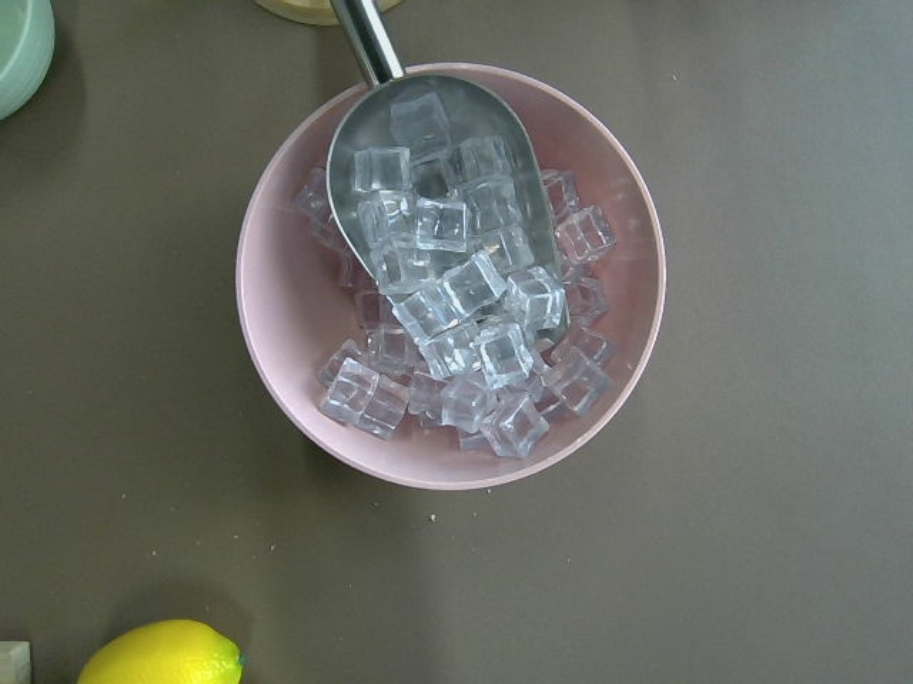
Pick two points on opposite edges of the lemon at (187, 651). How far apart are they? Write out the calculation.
Actual size ≈ 7.4 cm
Opposite edges: (99, 651), (238, 651)
Apparent size = 238 − 99 = 139 px
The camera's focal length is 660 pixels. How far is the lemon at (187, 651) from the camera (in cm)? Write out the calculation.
Depth = focal length × actual size / apparent size = 660 × 7.4 / 139 = 35.1 cm
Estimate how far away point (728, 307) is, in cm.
39.8
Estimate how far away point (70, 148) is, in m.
0.418
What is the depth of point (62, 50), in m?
0.422
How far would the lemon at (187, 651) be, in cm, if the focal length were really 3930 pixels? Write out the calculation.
Depth = focal length × actual size / apparent size = 3930 × 7.4 / 139 = 209.2 cm
